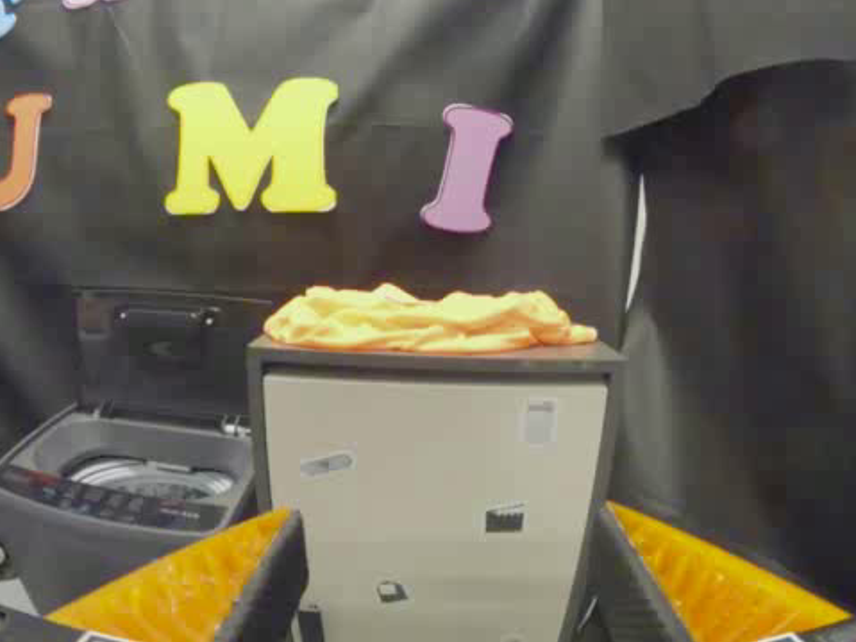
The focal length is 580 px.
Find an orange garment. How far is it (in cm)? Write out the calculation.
Position in the image: (336, 317)
Edge pixels: (272, 314), (571, 323)
Size in pixels = √((571 − 272)² + (323 − 314)²) = 299 px
Actual size ≈ 32.8 cm
Distance from the camera = focal length × actual size ÷ size in pixels = 580 × 32.8 ÷ 299 = 63.6 cm
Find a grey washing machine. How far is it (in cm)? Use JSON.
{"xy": [152, 451], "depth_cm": 80.9}
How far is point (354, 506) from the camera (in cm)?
58.7
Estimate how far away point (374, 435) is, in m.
0.569
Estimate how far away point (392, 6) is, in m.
1.071
